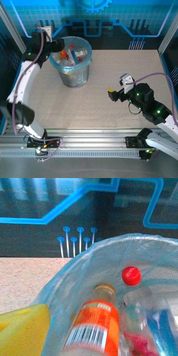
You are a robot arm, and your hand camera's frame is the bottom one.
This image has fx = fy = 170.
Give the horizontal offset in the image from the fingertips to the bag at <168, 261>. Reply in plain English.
My estimate is 82mm right.
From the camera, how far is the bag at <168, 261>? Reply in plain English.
About 256mm.
